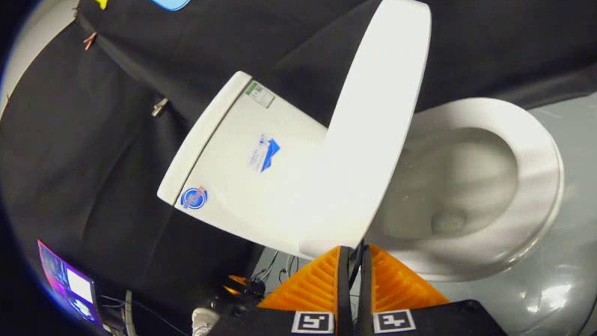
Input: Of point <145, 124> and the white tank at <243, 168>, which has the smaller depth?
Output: The white tank at <243, 168>.
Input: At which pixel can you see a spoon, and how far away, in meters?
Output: Can't see any spoon.
